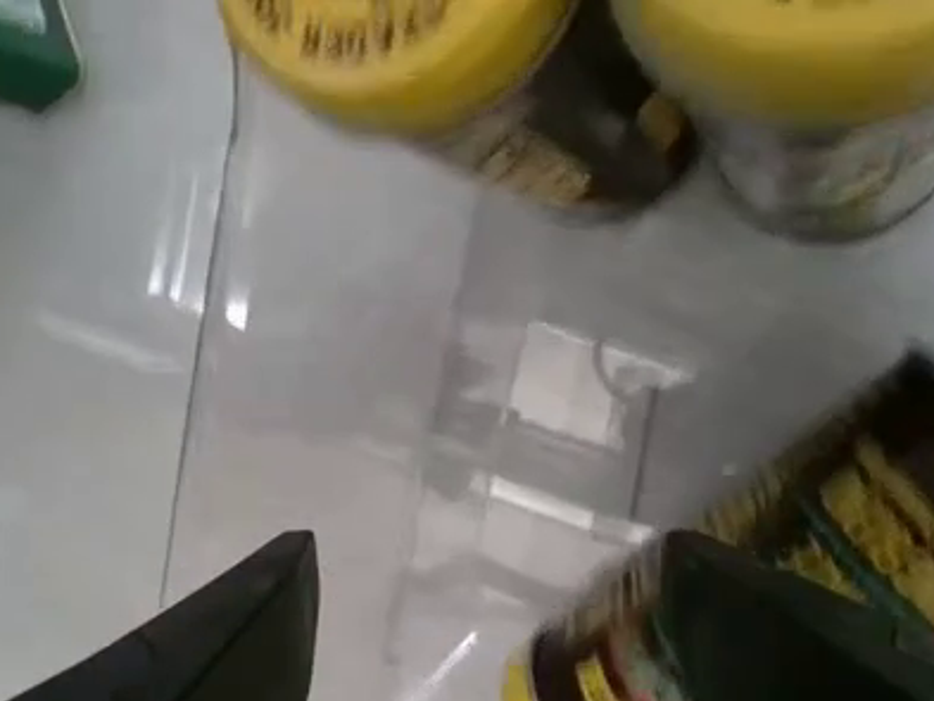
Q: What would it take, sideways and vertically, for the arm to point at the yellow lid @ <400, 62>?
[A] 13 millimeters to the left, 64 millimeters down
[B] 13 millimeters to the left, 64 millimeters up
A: B
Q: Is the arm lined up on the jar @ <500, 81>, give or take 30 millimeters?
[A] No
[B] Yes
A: A
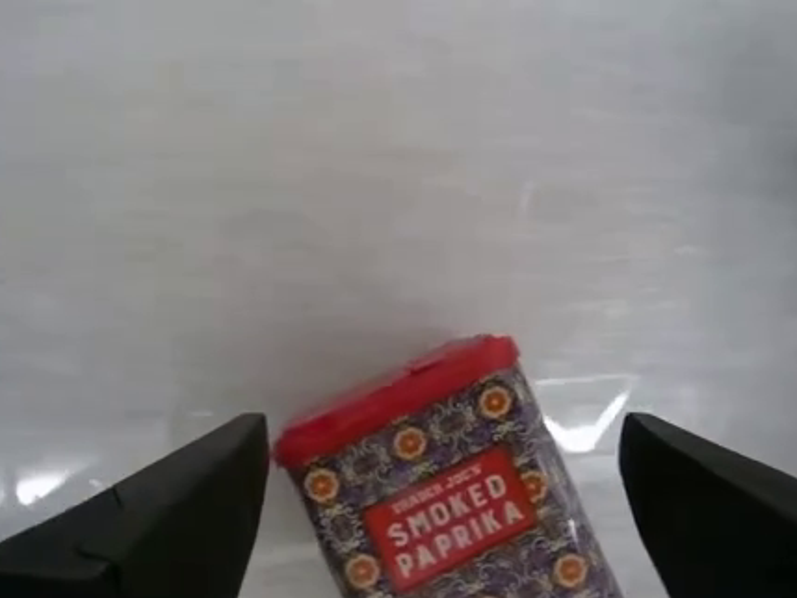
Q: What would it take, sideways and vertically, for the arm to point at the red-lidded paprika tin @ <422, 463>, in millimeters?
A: 4 millimeters to the left, 18 millimeters down
